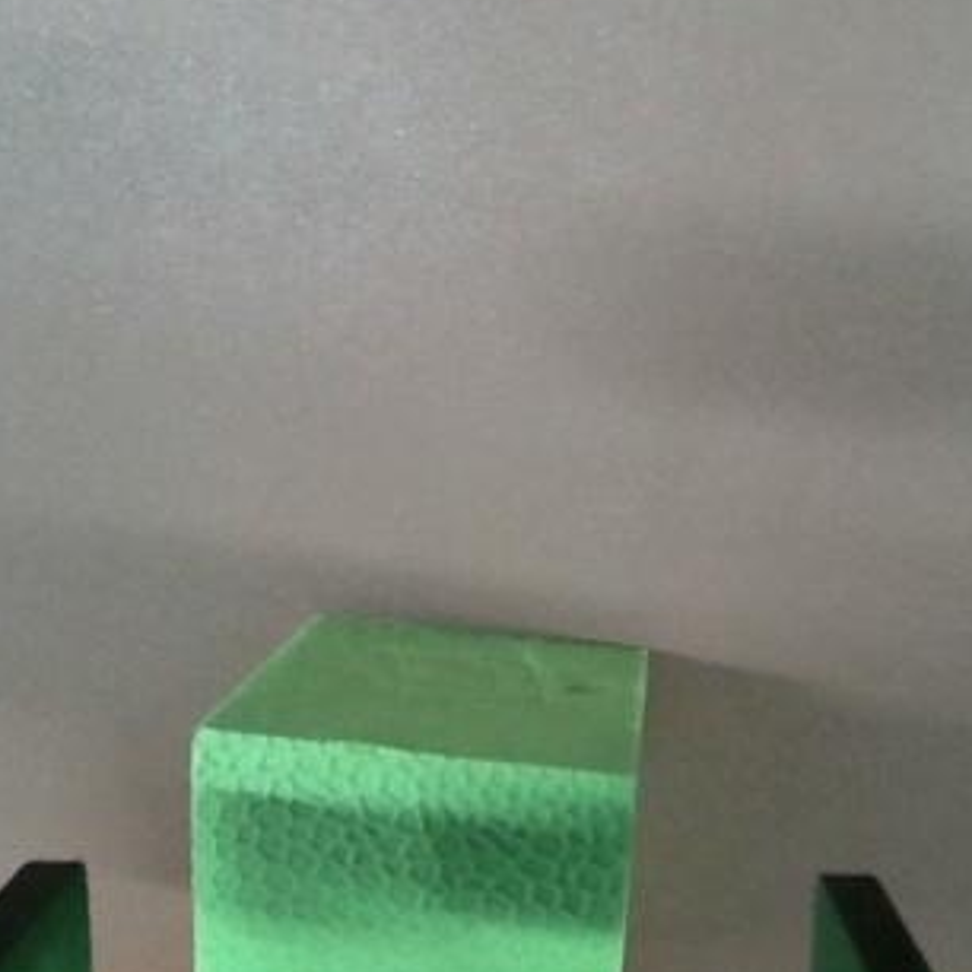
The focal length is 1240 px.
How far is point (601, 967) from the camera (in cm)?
16.6
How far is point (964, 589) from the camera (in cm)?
20.8
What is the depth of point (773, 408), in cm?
20.6
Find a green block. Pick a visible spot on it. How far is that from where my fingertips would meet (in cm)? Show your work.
Where the fingertips would meet: at (453, 936), depth ≈ 16.4 cm
Green block: at (411, 830), depth ≈ 16.6 cm
Forward = object depth − fingertip depth = 16.6 − 16.4 = 0.2 cm
Right of the fingertips ≈ -0.6 cm
Down from the fingertips ≈ -1.4 cm
Straight-line distance = √(forward² + right² + down²) = √(0.2² + (-0.6)² + (-1.4)²) = 1.5 cm
